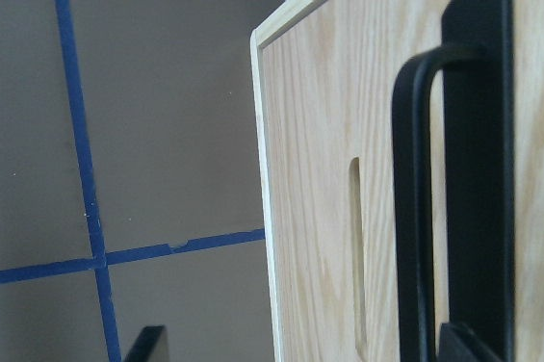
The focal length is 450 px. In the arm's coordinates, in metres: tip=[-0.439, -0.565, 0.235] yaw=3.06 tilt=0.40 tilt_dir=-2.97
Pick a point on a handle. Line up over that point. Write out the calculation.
Handle: at (414, 79)
Spot straight below the gripper: (183, 248)
Error right in the picture ≈ 0.030 m
Error up in the picture ≈ 0.087 m
Picture right, in the arm's axes = (cos(yaw), sin(yaw)) = (cos(3.06), sin(3.06)) = (-0.997, 0.082)
Picture up, in the arm's axes = (-sin(yaw), cos(yaw)) = (-0.082, -0.997)
Move = error right * picture right + error up * picture up = 0.030 * (-0.997, 0.082) + 0.087 * (-0.082, -0.997) = (-0.037, -0.084) m
Goal = tip + move = (-0.439, -0.565) + (-0.037, -0.084) = (-0.476, -0.649) m
Length of the move = sqrt((-0.037)^2 + (-0.084)^2) = 0.092 m
Lined up already (within 0.02 m)? 0.092 >= 0.02, so no
